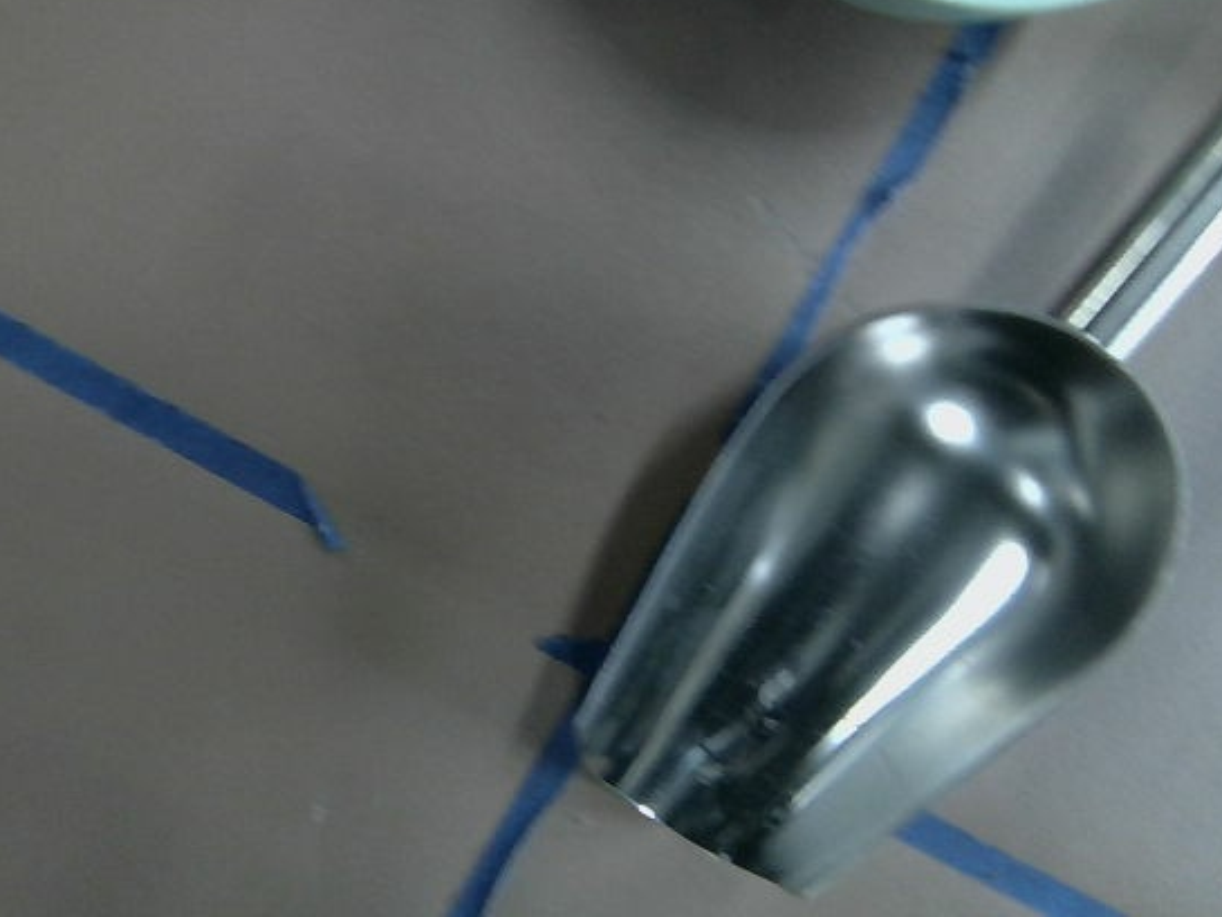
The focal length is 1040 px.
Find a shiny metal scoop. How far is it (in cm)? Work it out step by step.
Position in the image: (891, 584)
Endpoints: (840, 334), (1094, 660)
Size in pixels = √((1094 − 840)² + (660 − 334)²) = 413 px
True size ≈ 9.0 cm
Distance from the camera = focal length × true size / size in pixels = 1040 × 9.0 / 413 = 22.7 cm
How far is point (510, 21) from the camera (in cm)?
25.6
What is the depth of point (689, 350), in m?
0.260
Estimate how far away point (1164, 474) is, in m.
0.218
